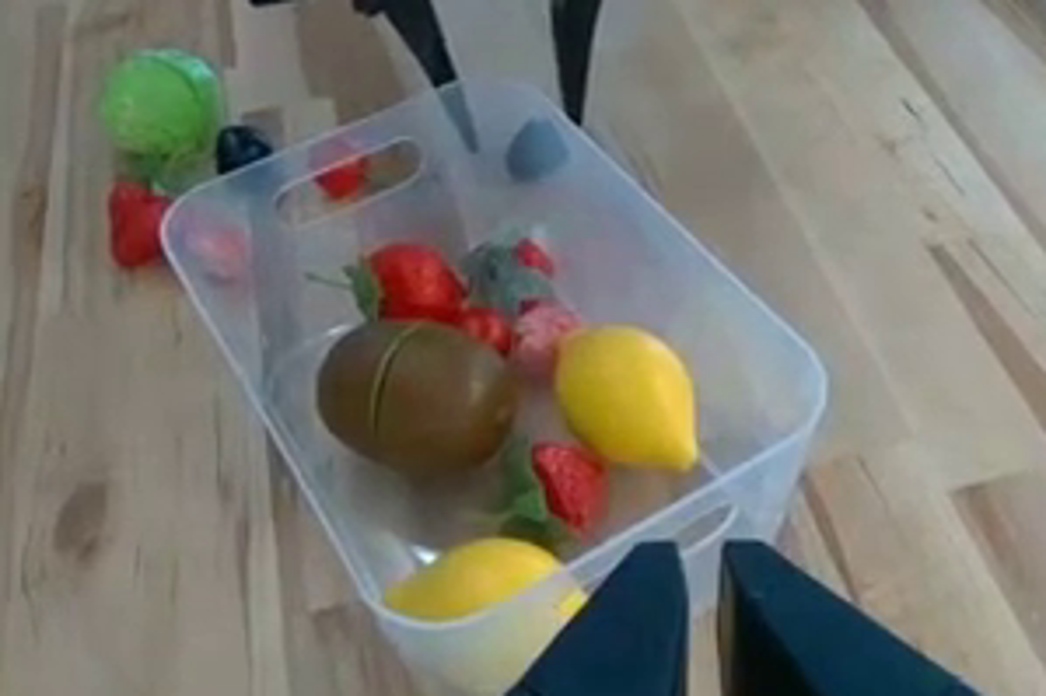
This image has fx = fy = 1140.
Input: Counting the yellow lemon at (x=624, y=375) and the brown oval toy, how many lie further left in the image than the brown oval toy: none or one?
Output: none
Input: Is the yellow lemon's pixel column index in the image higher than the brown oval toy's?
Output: yes
